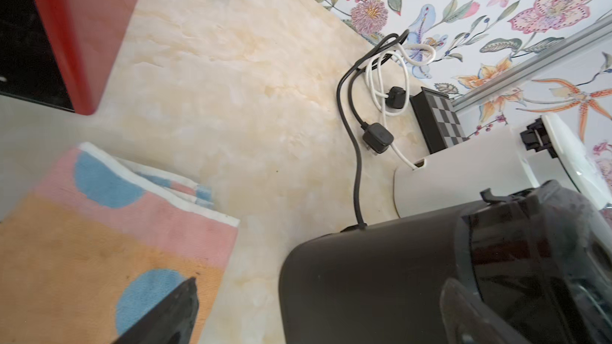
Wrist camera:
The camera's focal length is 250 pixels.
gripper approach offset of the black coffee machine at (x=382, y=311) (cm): 4
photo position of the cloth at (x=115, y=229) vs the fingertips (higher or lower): higher
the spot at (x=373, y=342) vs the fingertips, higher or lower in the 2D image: lower
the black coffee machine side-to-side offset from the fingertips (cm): 4 right
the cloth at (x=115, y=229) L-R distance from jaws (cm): 13 left
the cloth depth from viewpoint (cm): 16
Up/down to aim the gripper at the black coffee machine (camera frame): down
